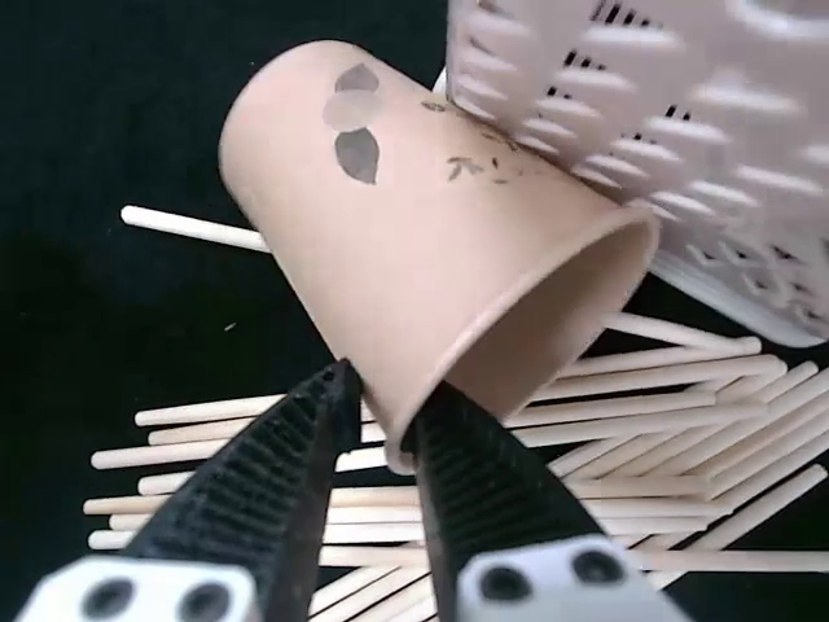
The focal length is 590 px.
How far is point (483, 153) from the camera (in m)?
0.129
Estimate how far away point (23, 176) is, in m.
0.186
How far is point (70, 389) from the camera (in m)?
0.190
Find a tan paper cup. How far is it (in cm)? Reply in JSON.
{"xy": [438, 206], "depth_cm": 12.1}
